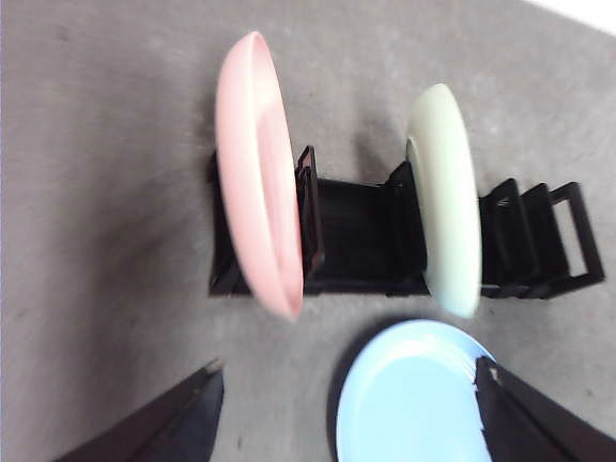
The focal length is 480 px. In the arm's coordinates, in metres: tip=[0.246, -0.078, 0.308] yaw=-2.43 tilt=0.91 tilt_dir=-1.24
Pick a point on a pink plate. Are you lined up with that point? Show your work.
Pink plate: pixel (262, 229)
Spot straight below the gripper: (185, 459)
Offset right in the image ≈ 0.003 m
Offset up in the image ≈ 0.106 m
Image right, in the arm's axes = (cos(yaw), sin(yaw)) = (cos(-2.43), sin(-2.43)) = (-0.757, -0.653)
Image up, in the arm's axes = (-sin(yaw), cos(yaw)) = (0.653, -0.757)
Move = offset right × image right + offset up × image up = 0.003 × (-0.757, -0.653) + 0.106 × (0.653, -0.757) = (0.067, -0.082) m
New position = tip + move = (0.246, -0.078) + (0.067, -0.082) = (0.313, -0.160) m
Distance to move = √(0.067² + (-0.082)²) = 0.106 m
Lined up (within 0.02 m)? 0.106 ≥ 0.02, so no
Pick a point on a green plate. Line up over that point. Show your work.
Green plate: pixel (449, 197)
Spot straight below the gripper: (185, 459)
Offset right in the image ≈ 0.128 m
Offset up in the image ≈ 0.156 m
Image right, in the arm's axes = (cos(yaw), sin(yaw)) = (cos(-2.43), sin(-2.43)) = (-0.757, -0.653)
Image up, in the arm's axes = (-sin(yaw), cos(yaw)) = (0.653, -0.757)
Move = offset right × image right + offset up × image up = 0.128 × (-0.757, -0.653) + 0.156 × (0.653, -0.757) = (0.005, -0.202) m
New position = tip + move = (0.246, -0.078) + (0.005, -0.202) = (0.251, -0.280) m
Distance to move = √(0.005² + (-0.202)²) = 0.202 m
Lined up to begin with (within 0.02 m)? 0.202 ≥ 0.02, so no
